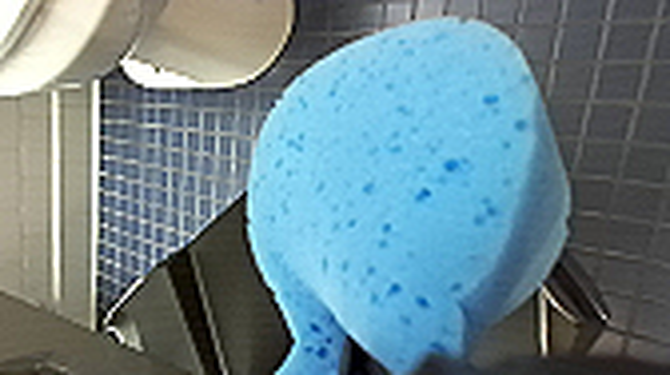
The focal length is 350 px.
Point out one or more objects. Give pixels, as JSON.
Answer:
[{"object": "sponge", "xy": [420, 181]}]

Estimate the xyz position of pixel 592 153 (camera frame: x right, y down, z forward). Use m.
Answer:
(0.373, -0.052, 0.483)

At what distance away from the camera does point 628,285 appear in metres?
0.48

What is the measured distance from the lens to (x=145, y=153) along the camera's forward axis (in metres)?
0.94

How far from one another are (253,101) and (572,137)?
585mm

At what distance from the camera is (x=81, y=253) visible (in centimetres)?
106.9

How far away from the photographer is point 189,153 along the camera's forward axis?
2.830ft

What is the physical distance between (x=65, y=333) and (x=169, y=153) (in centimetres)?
71.0

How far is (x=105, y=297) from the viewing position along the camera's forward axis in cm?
109.0

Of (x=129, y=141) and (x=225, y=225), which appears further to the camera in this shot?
(x=129, y=141)

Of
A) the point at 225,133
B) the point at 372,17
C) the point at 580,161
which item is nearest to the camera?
the point at 580,161

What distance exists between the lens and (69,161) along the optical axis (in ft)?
3.29

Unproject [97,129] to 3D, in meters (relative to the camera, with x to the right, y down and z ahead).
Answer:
(-0.683, -0.183, 1.039)

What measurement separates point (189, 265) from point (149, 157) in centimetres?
51.1

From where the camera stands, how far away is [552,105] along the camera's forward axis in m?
0.50

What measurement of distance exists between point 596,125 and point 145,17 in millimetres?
635

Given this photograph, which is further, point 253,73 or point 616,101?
point 253,73

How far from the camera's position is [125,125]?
97.4 centimetres
